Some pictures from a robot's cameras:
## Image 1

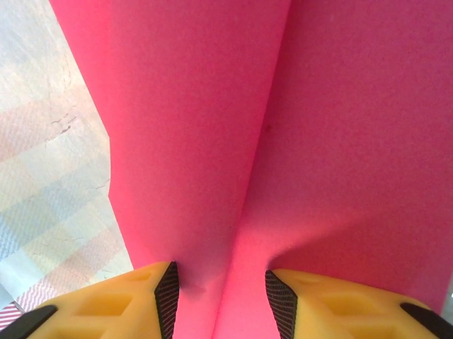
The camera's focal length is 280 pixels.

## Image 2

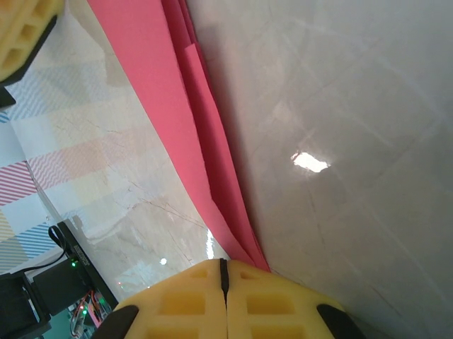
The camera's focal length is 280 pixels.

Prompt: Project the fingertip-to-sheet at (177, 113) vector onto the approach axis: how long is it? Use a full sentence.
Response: The sheet at (177, 113) lies ahead of the gripper tips, along the gripper axis, by 0.3 in.

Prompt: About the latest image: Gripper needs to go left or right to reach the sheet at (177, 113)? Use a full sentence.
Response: In the photo, the sheet at (177, 113) is found to the left of the gripper.

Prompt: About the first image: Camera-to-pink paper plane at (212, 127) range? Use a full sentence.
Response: The distance from the camera to the pink paper plane at (212, 127) comes out to 2.6 in.

